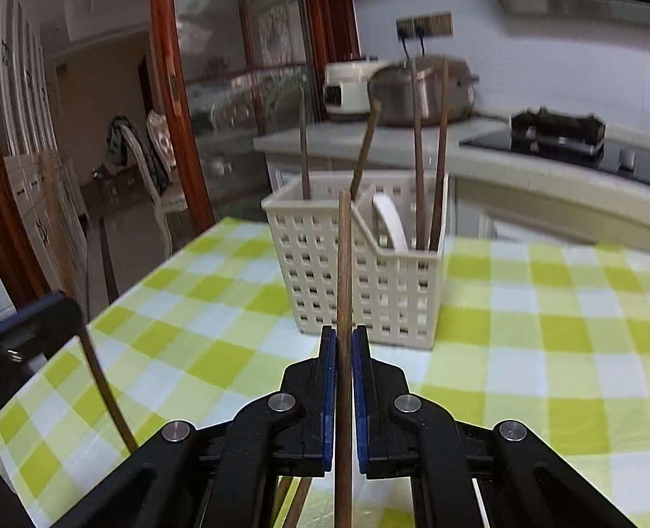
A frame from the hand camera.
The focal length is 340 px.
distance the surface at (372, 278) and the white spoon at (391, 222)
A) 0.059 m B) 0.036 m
A)
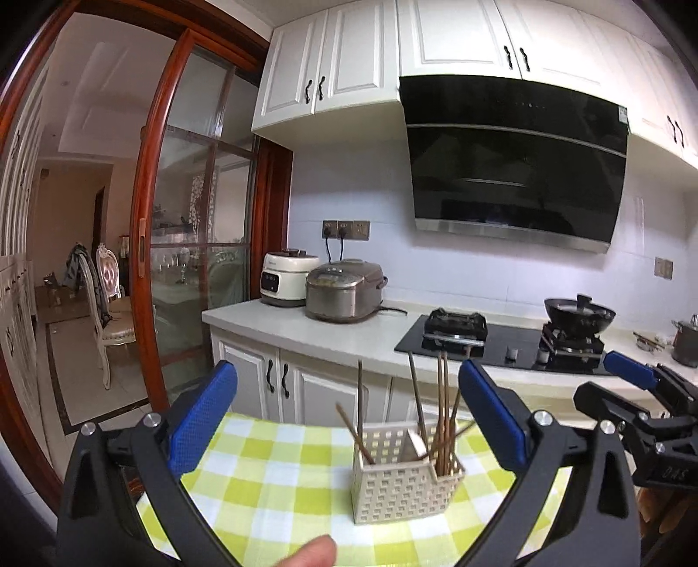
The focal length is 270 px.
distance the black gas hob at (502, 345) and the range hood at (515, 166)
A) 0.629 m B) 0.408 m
A)
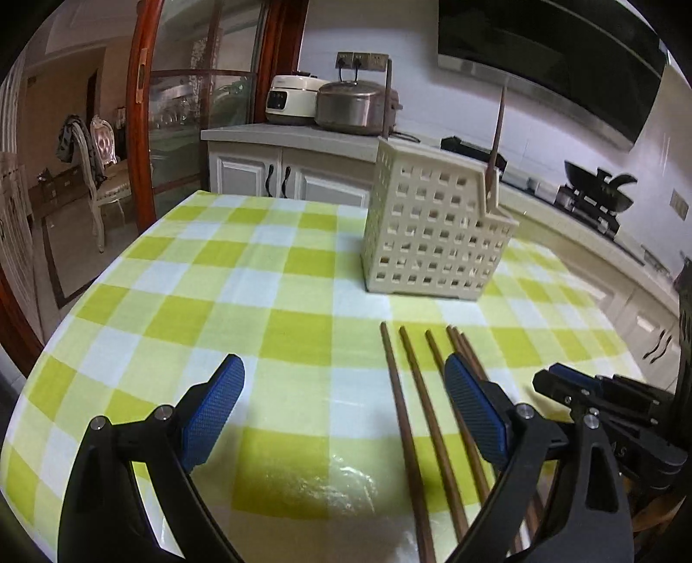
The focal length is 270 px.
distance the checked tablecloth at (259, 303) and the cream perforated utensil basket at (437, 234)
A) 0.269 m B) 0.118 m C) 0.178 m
C)
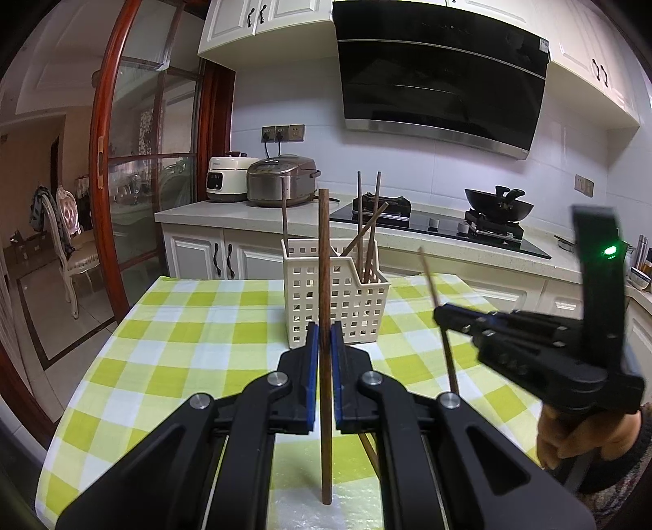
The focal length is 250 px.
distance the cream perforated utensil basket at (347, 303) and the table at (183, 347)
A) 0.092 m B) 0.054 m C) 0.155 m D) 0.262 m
D)
